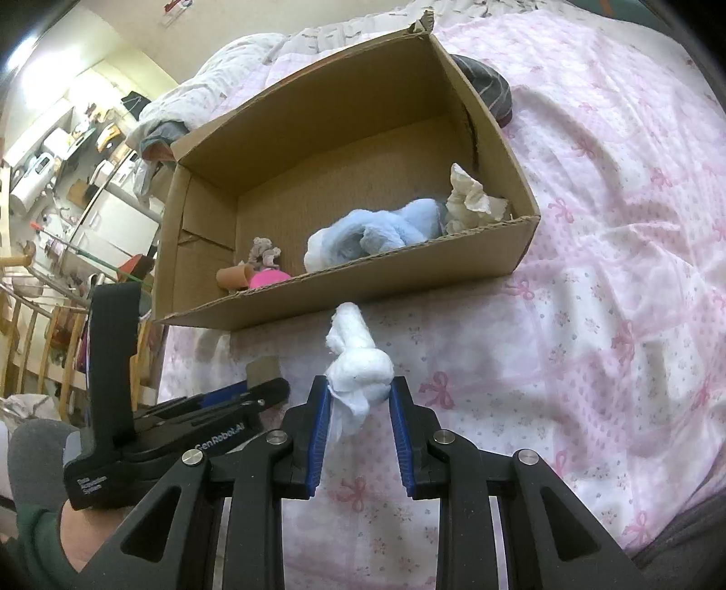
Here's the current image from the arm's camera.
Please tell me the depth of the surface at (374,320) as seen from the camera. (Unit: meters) 0.197
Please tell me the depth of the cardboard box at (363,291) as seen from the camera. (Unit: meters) 0.176
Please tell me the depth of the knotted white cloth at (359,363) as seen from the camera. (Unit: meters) 0.114
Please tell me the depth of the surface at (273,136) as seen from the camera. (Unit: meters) 0.231
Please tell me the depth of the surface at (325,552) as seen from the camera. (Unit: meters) 0.135
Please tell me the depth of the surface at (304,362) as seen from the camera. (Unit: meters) 0.213
